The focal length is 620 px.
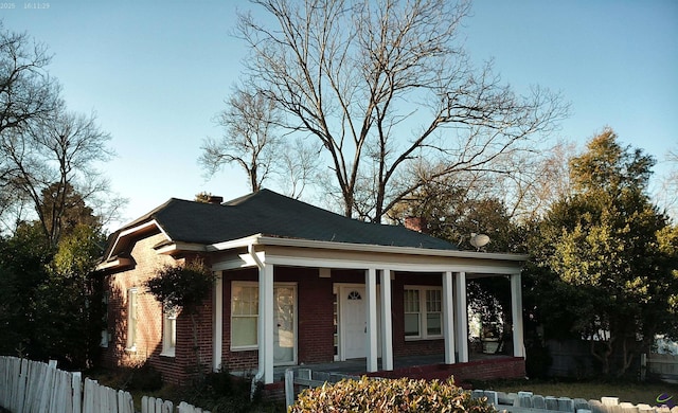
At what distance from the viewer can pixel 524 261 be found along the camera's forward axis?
18.3 meters

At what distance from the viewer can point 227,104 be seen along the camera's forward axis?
38344mm

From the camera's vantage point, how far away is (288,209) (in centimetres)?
1964

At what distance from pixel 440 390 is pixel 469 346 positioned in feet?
54.7

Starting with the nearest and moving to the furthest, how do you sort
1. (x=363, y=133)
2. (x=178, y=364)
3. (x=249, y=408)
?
(x=249, y=408), (x=178, y=364), (x=363, y=133)

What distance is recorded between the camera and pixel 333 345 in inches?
676

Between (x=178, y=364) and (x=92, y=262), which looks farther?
(x=92, y=262)

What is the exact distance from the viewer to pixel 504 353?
20281mm

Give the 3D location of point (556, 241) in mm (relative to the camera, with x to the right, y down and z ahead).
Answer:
(6244, 1018, 17797)

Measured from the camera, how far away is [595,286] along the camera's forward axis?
16422 mm

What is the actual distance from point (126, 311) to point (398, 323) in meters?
8.17

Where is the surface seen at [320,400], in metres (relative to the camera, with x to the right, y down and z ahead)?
(-0.19, 1.96, 6.25)

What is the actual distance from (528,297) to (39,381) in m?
13.3

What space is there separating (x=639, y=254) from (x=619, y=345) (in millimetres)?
2764

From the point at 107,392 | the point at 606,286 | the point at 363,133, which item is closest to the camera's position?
the point at 107,392

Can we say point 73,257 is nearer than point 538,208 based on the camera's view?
Yes

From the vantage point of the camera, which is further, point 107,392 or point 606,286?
point 606,286

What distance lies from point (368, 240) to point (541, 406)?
11.4 m

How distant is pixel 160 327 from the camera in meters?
15.3

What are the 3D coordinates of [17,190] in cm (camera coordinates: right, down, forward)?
(-1935, -99, 3734)

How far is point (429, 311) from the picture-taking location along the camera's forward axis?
20625 millimetres

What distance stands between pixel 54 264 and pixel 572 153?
3319 cm

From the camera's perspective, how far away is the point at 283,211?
19.1m
